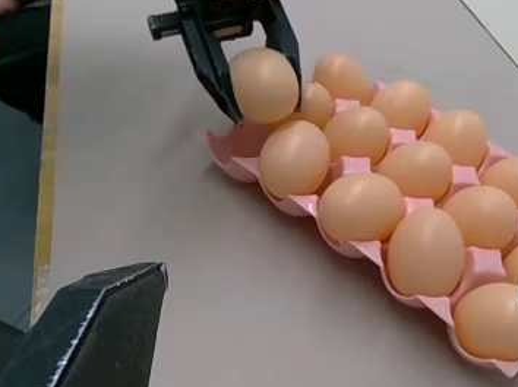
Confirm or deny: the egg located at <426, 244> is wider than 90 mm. nope
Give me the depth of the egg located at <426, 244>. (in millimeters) It's 283 mm away.
